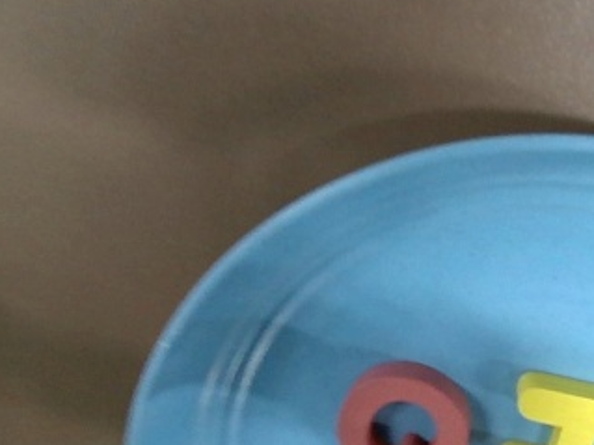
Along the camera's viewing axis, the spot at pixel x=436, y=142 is 0.16 meters out.
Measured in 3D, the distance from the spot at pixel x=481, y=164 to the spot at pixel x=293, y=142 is 0.05 meters.
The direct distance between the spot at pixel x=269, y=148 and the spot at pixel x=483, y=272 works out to 0.06 meters.
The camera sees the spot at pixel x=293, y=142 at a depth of 0.17 meters.
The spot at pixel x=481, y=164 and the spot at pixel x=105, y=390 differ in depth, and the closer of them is the spot at pixel x=481, y=164.
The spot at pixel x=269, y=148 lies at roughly 0.17 meters from the camera.
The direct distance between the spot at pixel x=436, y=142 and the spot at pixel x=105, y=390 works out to 0.11 meters.
